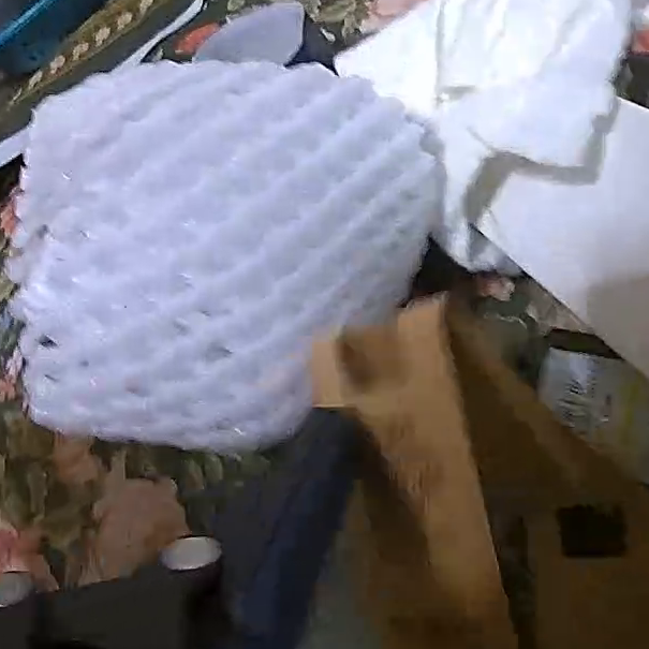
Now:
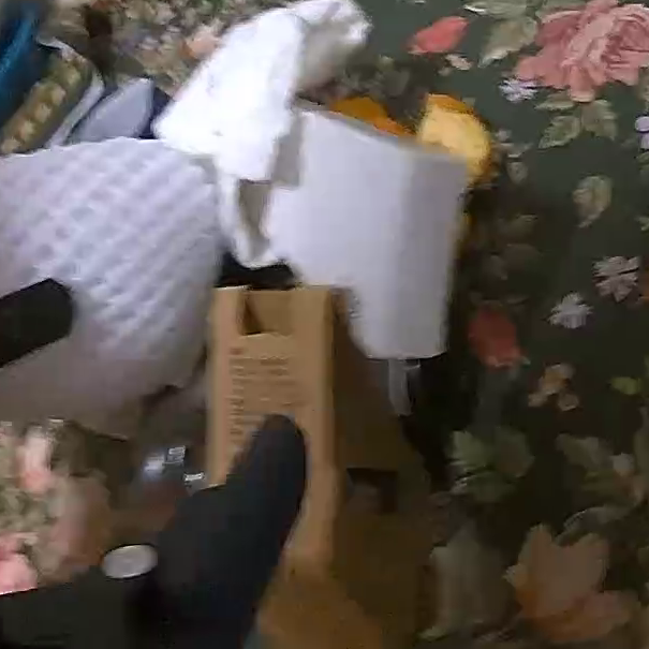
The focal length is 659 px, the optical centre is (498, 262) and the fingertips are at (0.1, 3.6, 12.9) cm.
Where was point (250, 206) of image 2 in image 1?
[479, 191]
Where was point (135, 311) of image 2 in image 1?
[294, 293]
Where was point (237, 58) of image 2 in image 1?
[507, 7]
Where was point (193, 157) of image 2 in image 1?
[406, 112]
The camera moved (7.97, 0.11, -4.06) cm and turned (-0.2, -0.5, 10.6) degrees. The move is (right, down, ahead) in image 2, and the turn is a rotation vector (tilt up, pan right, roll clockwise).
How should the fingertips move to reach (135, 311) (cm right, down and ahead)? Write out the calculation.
Match in image 1: (294, 293)
Lens distortion: too large to triangulate
Estimated depth: about 18.3 cm
Right of the camera: about -11.3 cm
Down from the camera: about 1.5 cm
Offset = (right, down, depth) - fingertips = (-11.3, 1.5, 18.3) - (0.1, 3.6, 12.9) = (-11.4, -2.1, 5.4) cm
If I closed now, would that point be between the fingertips? no
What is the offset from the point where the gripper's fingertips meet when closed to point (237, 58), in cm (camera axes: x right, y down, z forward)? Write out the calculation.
Match in image 1: (507, 7)
Lens distortion: too large to triangulate
Estimated depth: about 21.0 cm
Right of the camera: about -9.1 cm
Down from the camera: about -7.1 cm
Offset = (right, down, depth) - fingertips = (-9.1, -7.1, 21.0) - (0.1, 3.6, 12.9) = (-9.2, -10.7, 8.1) cm
If I closed now, would that point be between the fingertips? no
